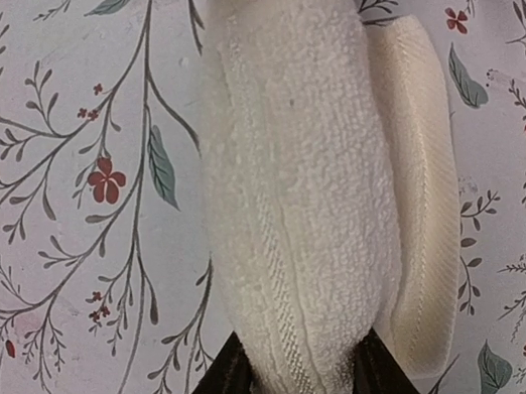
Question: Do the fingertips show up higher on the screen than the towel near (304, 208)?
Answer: no

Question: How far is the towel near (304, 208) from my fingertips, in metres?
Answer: 0.051

